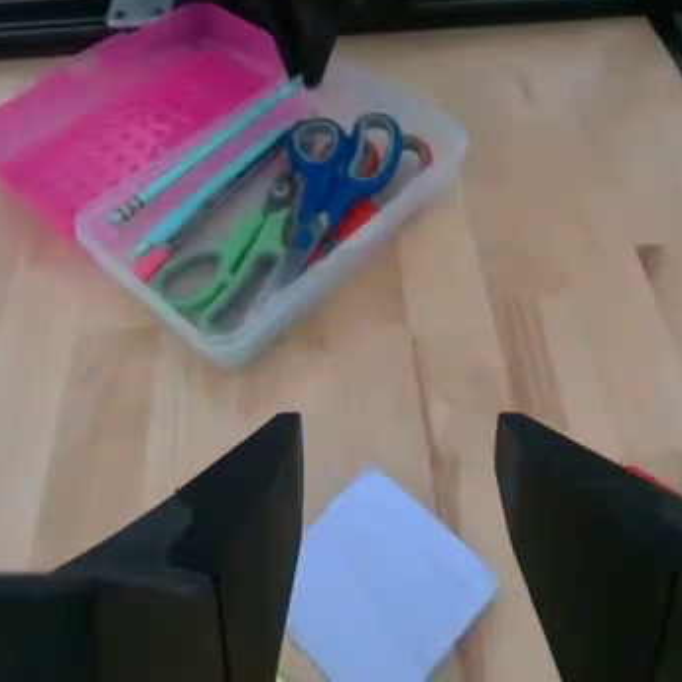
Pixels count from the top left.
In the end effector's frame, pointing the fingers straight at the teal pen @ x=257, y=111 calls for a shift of 6.7 centimeters to the left and 5.0 centimeters up.
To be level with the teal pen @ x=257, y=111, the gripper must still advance 33.8 centimeters.
